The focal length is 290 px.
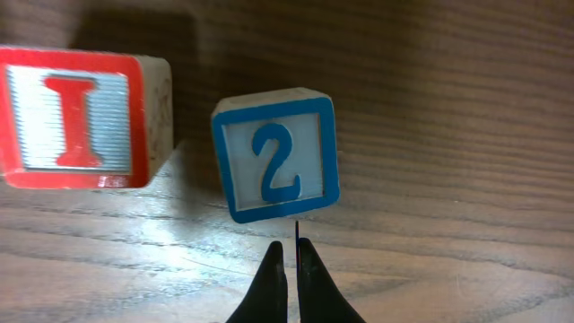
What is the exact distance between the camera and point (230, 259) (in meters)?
0.114

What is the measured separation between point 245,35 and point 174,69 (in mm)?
25

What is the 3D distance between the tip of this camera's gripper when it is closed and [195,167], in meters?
0.045

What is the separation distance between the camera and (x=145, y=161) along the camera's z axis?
0.068 metres

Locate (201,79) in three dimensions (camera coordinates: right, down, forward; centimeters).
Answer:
(-2.6, -2.6, 9.3)

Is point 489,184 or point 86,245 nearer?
point 86,245

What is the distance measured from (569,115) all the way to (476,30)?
2.35 inches

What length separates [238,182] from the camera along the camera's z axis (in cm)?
7.3

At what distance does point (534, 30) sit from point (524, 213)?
0.257ft

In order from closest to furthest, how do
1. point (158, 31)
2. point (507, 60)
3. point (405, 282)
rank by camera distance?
point (158, 31) < point (507, 60) < point (405, 282)

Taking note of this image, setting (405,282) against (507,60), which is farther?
(405,282)

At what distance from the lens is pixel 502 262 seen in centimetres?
13.9

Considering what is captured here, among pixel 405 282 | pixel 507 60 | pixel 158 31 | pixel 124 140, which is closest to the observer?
pixel 124 140

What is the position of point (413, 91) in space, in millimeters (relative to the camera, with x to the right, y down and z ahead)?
(47, -25, 106)

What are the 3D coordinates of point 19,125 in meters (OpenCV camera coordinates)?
(-0.056, -0.007, 0.061)

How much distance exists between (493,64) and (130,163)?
12.6 cm

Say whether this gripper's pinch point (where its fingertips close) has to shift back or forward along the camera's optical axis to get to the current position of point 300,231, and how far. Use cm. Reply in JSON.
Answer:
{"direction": "forward", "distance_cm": 2.1}

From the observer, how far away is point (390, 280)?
0.131m

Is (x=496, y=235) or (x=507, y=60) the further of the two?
(x=496, y=235)

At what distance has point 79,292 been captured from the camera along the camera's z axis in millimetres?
108

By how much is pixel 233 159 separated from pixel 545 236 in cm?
15.8

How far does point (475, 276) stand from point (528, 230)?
0.107 ft

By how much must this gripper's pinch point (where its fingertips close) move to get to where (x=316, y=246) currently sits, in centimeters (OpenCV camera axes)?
(1.3, 0.0, 2.4)

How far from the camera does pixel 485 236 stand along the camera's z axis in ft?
0.435

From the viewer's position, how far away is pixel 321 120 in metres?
0.071

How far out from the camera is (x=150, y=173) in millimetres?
70

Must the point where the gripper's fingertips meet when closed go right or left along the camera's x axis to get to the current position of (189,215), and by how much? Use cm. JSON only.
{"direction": "left", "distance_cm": 3.4}
